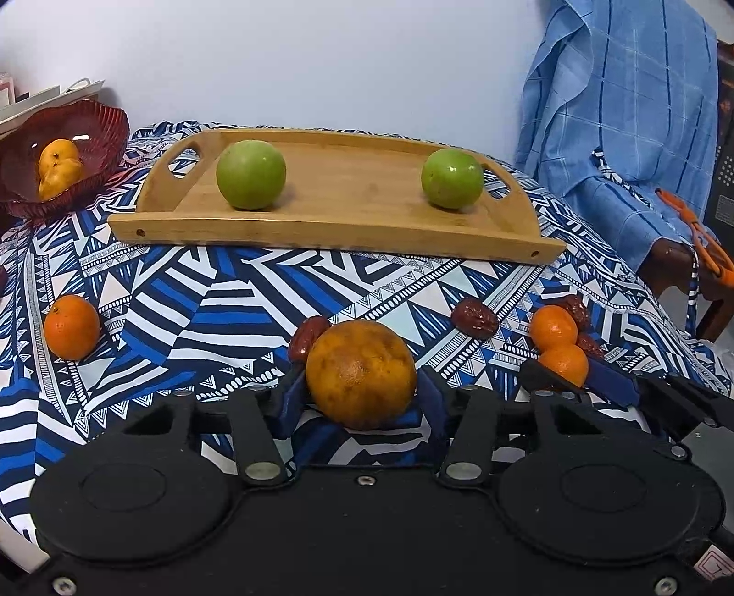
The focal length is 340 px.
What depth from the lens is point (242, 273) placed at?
222 mm

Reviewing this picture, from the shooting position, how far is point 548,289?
26.2 cm

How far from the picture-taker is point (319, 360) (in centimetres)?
13.3

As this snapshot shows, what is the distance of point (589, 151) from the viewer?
1.867 ft

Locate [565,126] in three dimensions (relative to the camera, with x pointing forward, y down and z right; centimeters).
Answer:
(56.1, -33.3, 41.5)

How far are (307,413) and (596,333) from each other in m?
0.233

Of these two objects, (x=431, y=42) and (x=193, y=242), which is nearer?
(x=193, y=242)

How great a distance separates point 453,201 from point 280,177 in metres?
0.154

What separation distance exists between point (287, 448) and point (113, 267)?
20.0cm

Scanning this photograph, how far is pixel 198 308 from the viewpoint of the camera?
197 mm

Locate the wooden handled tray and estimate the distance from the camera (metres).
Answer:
(330, 230), 0.239 metres

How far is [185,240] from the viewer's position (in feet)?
0.761

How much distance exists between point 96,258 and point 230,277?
13.3 cm

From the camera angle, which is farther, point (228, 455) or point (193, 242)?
point (193, 242)

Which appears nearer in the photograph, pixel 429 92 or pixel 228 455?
pixel 228 455

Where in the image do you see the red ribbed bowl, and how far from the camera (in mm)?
(91, 137), 328 mm

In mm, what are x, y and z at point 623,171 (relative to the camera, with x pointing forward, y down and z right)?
(552, -253, 560)

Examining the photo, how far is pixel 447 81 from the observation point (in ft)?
2.020

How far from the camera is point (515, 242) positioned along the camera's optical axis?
258mm
